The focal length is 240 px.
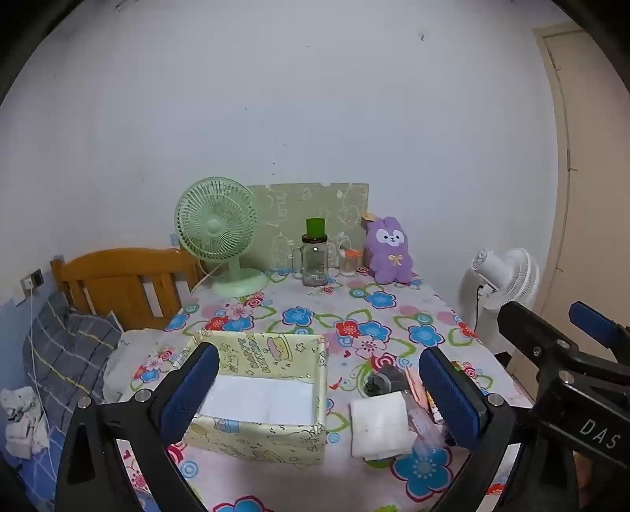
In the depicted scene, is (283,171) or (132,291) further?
(132,291)

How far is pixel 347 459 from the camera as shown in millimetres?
237

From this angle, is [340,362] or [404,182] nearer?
[340,362]

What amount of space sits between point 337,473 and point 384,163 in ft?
2.60

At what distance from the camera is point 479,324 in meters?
1.02

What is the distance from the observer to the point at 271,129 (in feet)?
2.08

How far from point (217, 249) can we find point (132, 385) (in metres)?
0.37

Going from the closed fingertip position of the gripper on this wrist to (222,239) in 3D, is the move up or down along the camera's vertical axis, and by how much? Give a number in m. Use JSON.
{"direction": "up", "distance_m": 0.119}

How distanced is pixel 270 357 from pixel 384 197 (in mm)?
623

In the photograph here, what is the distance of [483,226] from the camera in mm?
804

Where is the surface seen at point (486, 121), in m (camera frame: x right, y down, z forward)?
(0.655, -0.597, 0.626)

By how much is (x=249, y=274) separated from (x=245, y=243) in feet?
0.57

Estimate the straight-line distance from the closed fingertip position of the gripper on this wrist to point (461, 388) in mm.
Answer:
80

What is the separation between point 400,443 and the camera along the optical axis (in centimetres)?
22.2

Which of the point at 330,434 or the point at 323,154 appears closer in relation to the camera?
the point at 330,434

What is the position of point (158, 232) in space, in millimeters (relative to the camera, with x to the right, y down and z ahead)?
(-565, -152, 717)

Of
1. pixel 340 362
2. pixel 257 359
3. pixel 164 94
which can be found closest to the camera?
pixel 257 359

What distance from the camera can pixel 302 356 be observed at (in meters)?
0.34

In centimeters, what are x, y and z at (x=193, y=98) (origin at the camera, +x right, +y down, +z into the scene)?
(-40.3, -57.5, 55.1)

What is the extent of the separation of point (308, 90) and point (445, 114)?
479 mm

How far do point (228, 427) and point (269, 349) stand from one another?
0.15 meters

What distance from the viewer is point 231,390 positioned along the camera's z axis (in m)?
0.33

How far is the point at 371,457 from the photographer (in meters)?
0.22

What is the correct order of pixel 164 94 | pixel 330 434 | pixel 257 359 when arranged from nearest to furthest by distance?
pixel 330 434 < pixel 257 359 < pixel 164 94

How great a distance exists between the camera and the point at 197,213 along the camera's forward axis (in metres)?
0.50

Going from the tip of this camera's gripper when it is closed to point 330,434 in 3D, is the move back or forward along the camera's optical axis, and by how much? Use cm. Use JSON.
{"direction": "forward", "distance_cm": 14.4}

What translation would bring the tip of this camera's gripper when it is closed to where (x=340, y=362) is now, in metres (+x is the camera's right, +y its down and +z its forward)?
(0.040, 0.119, 0.281)
